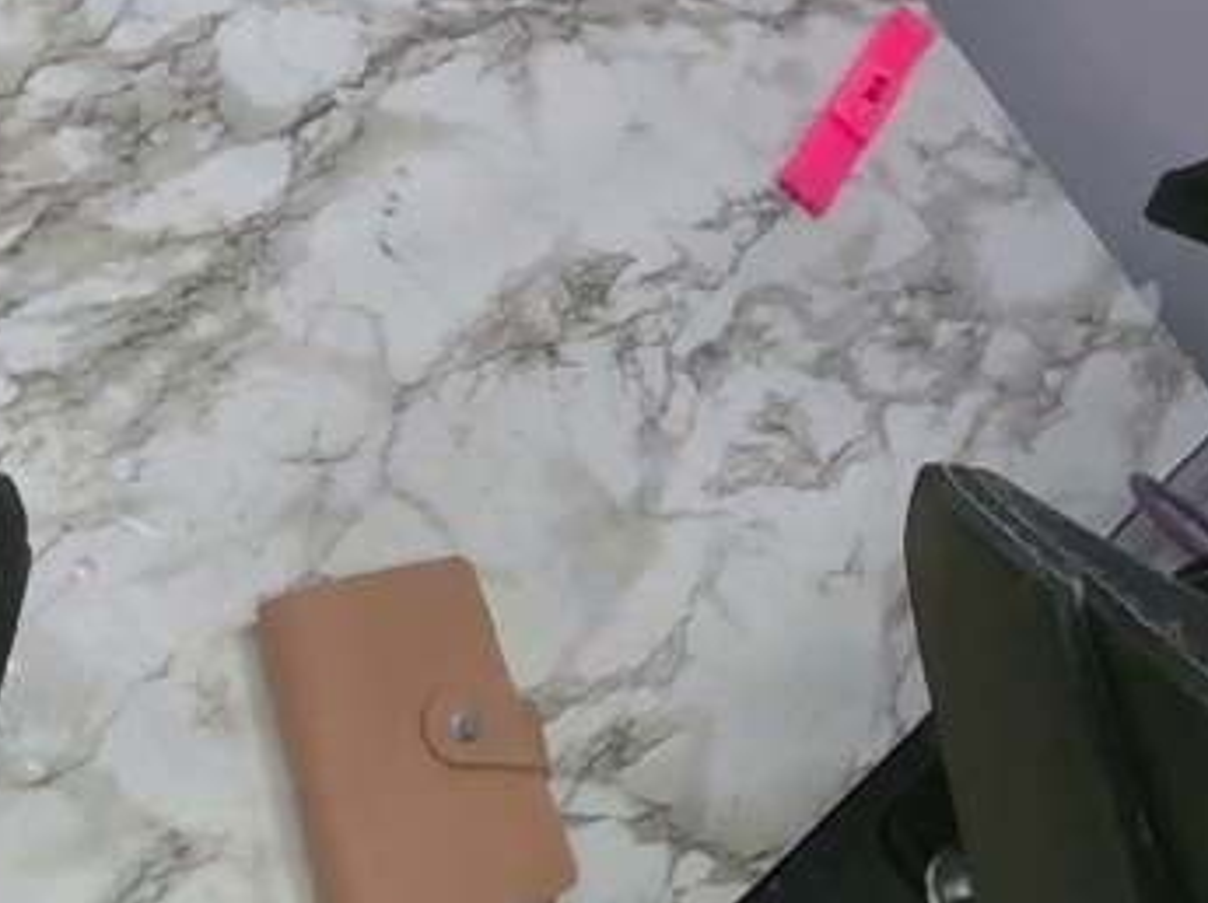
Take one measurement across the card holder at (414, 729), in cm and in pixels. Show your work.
Physical span ≈ 7.6 cm
Edge pixels: (295, 790), (542, 736)
Apparent span = √((542 - 295)² + (790 - 736)²) = 253 px
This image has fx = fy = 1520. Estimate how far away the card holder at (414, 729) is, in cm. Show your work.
Depth = focal length · physical span / apparent span = 1520 · 7.6 / 253 = 45.7 cm
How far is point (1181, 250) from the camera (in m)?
0.79
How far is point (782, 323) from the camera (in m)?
0.63
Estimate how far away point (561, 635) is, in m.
0.50
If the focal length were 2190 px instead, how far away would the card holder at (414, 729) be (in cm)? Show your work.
Depth = focal length · physical span / apparent span = 2190 · 7.6 / 253 = 65.8 cm
